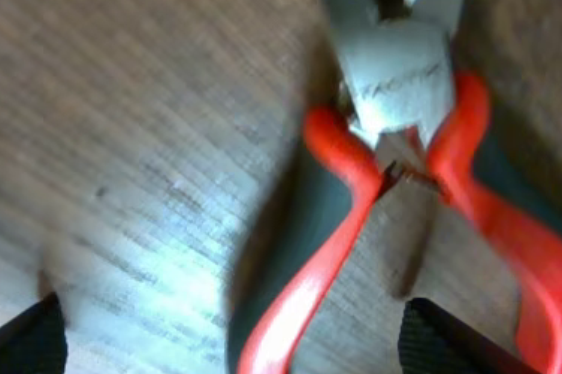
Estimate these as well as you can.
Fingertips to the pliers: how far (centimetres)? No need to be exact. 6
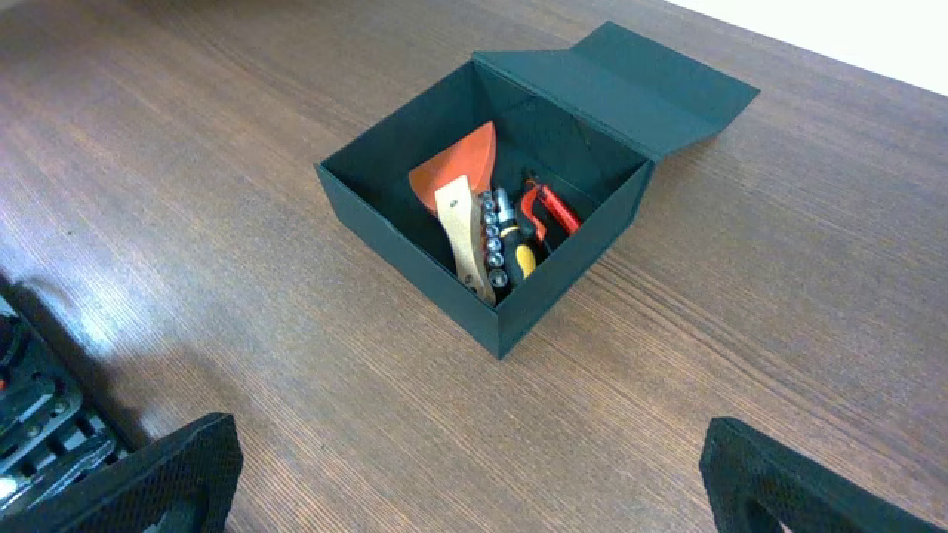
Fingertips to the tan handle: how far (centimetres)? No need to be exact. 32
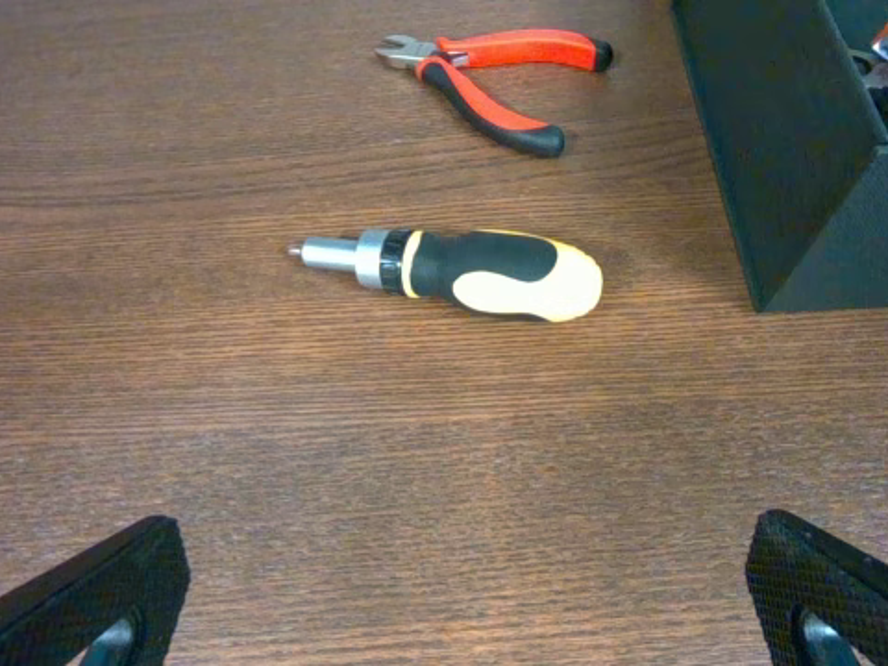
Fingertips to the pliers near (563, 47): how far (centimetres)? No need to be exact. 25
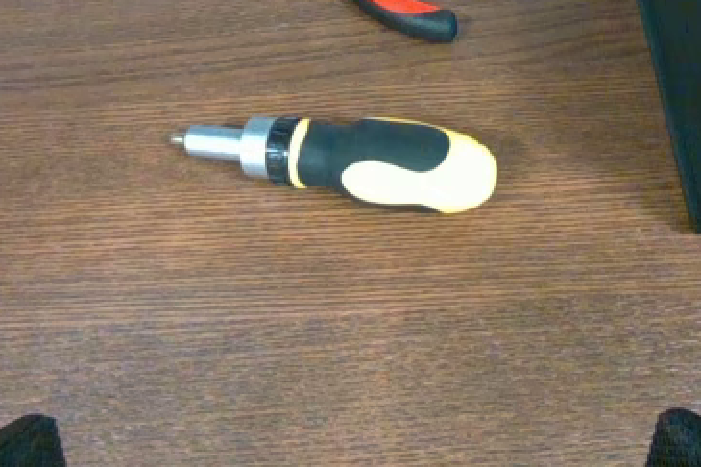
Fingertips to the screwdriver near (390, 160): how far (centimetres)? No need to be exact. 12
